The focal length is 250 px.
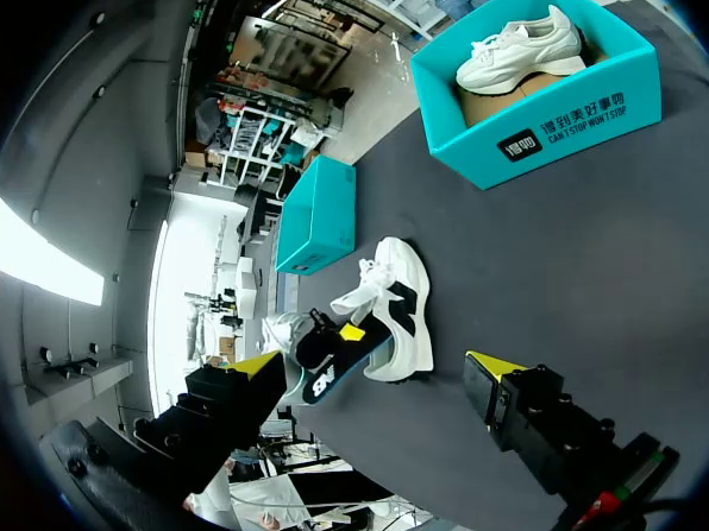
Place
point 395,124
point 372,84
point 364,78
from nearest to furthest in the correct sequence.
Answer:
1. point 395,124
2. point 372,84
3. point 364,78

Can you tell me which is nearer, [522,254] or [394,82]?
[522,254]

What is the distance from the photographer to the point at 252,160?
12.300ft

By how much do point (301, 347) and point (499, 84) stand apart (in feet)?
2.065

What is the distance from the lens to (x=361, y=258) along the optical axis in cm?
68.0

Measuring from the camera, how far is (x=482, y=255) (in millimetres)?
368

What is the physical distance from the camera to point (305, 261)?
81.6 centimetres

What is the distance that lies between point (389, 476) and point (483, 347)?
422 mm

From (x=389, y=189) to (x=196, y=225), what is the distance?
479.1 cm

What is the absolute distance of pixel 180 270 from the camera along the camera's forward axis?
3834 millimetres

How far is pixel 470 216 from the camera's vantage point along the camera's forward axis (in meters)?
0.397

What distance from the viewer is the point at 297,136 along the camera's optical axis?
10.501ft

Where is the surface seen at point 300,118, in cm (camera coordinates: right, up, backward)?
(-77.3, 199.2, -292.3)

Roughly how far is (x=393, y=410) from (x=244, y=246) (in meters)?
4.253

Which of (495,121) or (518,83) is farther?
(518,83)

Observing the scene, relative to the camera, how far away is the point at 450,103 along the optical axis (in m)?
0.394

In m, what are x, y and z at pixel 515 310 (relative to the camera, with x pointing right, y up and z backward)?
(0.232, -0.066, -0.304)

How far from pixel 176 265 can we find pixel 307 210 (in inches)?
164.72

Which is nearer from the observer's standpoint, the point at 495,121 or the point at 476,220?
the point at 495,121

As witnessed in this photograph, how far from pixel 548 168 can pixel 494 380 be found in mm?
361

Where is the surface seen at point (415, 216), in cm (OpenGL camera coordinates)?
(13.0, 10.5, -51.8)

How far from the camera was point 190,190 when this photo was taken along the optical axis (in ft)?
13.506

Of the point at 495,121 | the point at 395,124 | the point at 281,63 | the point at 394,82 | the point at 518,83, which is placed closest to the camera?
the point at 495,121
